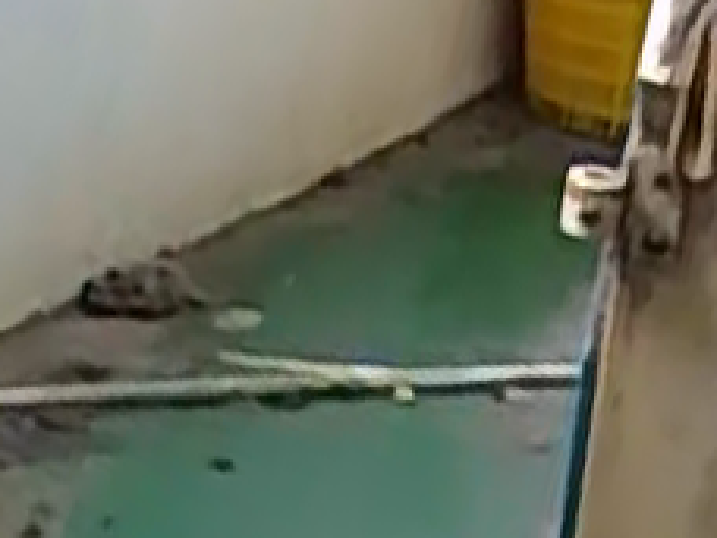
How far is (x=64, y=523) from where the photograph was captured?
2.287 meters

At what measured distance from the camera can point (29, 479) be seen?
2.351 meters

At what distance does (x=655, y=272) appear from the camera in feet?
5.690

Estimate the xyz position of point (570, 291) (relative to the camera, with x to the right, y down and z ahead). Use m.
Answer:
(0.259, 0.027, 2.734)

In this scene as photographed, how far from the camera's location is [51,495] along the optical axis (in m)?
2.337

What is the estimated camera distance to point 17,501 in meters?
2.335

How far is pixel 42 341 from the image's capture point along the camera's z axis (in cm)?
295.0

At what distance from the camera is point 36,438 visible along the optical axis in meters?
2.454

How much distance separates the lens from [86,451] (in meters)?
2.403

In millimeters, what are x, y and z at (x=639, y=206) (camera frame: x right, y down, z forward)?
(206, -46, 1643)

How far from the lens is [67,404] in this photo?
101.58 inches
